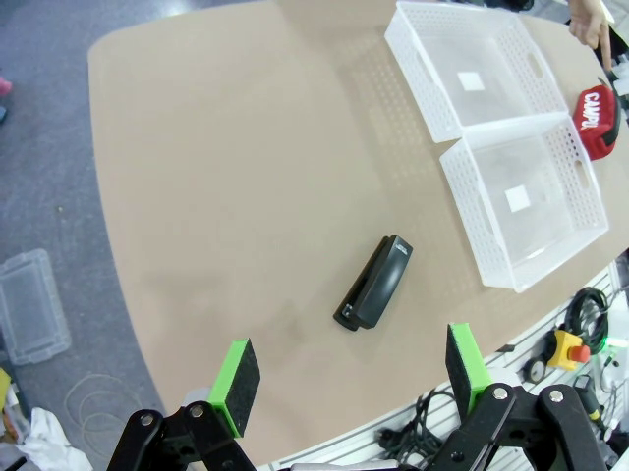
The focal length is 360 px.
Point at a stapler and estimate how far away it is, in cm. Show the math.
Pixel: (373, 283)
Edges: (348, 328), (405, 241)
Size in pixels = √((405 - 348)² + (328 - 241)²) = 104 px
Actual size ≈ 12.0 cm
Depth = focal length · actual size / size in pixels = 360 · 12.0 / 104 = 41.5 cm
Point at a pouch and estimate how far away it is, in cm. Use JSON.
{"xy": [593, 108], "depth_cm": 56.4}
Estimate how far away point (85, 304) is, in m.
1.075
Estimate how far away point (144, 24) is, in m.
0.395
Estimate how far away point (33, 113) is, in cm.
111.8
